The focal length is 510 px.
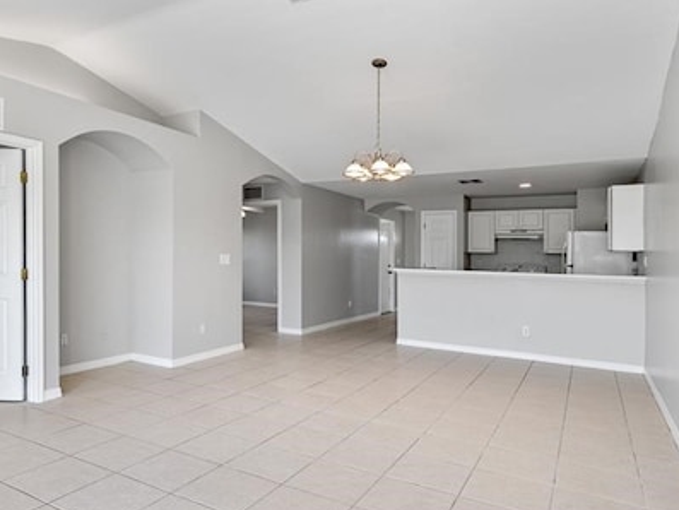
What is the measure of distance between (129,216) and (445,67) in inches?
144

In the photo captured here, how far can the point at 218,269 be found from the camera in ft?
19.8

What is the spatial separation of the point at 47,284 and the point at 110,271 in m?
1.31

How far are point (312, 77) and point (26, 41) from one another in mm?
2663

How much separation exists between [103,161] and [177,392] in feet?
8.58

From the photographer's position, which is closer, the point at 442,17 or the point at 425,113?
the point at 442,17

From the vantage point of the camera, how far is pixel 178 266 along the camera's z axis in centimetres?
544

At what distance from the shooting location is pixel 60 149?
481cm

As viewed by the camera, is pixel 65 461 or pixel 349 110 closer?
pixel 65 461

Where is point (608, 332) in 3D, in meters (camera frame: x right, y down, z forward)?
(2.91, 0.85, 6.00)

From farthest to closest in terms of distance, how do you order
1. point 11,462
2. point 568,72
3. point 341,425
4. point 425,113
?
point 425,113
point 568,72
point 341,425
point 11,462

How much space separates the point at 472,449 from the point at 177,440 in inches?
76.8

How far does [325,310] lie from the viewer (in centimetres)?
848

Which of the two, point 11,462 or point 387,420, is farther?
point 387,420

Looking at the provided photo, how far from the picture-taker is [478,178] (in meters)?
7.33

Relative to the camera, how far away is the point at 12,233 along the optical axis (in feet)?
13.0

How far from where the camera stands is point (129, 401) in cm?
420

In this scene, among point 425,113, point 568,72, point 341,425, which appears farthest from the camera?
point 425,113

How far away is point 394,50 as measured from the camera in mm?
4416

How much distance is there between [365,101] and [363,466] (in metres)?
3.60

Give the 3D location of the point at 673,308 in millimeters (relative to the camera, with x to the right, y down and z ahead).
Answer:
(2378, 383, 3994)

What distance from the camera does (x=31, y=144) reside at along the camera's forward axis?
156 inches

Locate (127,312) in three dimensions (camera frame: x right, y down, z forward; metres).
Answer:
(-2.41, 0.65, 5.61)
